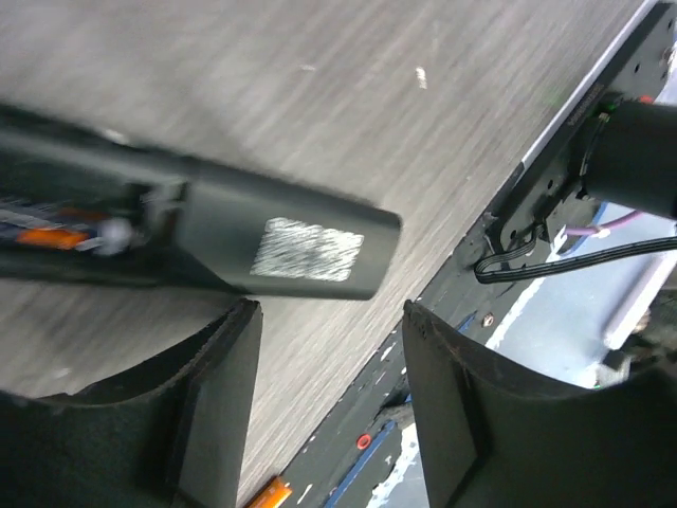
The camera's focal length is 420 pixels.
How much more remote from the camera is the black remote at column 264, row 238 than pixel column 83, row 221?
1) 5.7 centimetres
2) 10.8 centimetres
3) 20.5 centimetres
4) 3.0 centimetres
4
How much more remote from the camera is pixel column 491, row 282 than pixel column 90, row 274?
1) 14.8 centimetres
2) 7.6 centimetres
1
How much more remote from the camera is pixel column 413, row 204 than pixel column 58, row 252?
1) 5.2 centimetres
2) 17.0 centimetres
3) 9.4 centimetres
3
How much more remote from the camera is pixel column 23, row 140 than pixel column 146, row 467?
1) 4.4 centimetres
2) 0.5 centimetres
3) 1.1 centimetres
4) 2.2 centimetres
4
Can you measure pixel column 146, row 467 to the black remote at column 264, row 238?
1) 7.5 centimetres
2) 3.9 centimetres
1
